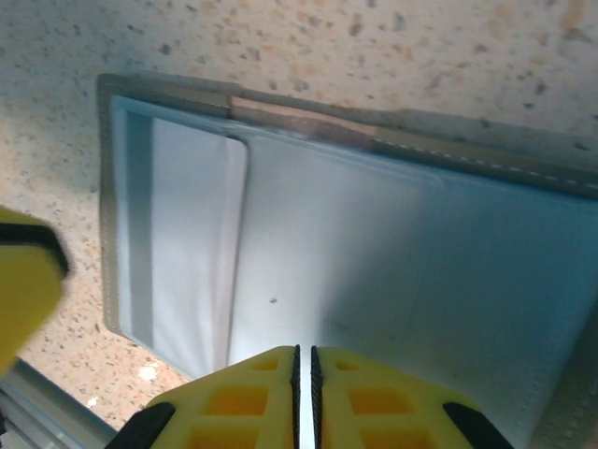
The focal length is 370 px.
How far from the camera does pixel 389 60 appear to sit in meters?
0.081

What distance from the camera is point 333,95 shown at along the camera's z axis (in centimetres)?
8.9

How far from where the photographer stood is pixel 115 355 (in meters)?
0.178

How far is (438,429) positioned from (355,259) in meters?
0.046

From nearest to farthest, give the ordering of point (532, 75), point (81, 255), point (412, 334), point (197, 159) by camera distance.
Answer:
point (532, 75) < point (412, 334) < point (197, 159) < point (81, 255)

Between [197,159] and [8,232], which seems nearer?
[8,232]

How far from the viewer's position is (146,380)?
0.169m

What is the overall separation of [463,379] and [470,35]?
0.077 meters

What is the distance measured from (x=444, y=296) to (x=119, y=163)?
121 mm

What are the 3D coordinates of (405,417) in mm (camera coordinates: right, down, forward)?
(17, 31, 59)

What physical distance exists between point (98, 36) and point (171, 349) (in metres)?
0.120

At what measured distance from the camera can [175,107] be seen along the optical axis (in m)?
0.116

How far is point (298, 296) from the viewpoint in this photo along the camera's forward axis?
0.349ft

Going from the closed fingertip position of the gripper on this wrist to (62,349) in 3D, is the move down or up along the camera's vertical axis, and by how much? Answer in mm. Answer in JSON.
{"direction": "down", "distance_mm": 35}

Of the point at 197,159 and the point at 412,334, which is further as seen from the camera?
the point at 197,159

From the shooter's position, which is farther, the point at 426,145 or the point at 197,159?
the point at 197,159

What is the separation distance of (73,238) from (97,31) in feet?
0.304

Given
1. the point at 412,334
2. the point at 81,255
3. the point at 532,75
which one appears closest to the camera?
the point at 532,75

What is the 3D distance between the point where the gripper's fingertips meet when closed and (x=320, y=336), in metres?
0.014

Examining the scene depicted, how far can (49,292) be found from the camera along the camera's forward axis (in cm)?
8.1

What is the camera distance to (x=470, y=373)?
8.7 centimetres

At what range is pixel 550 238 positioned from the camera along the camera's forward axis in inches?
2.85

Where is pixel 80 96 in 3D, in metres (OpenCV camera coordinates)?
(-0.085, -0.051, 0.140)

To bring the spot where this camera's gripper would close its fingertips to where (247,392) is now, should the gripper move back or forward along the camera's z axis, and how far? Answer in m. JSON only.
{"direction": "back", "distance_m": 0.022}

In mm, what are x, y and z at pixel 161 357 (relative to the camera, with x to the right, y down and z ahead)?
(-59, 55, 155)

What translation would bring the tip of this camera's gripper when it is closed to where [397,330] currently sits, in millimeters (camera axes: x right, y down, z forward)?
(24, -8, 1)

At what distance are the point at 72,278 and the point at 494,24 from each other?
0.650 feet
